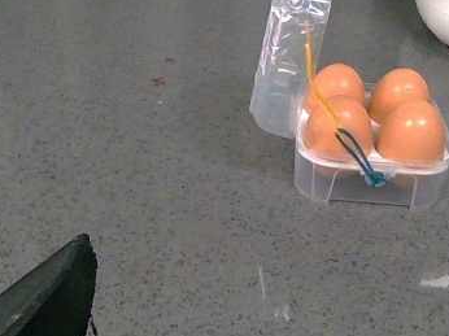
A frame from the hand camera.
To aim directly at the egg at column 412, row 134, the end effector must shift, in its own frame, down.
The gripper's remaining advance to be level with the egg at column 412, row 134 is 19.1 cm.
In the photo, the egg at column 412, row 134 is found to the right of the gripper.
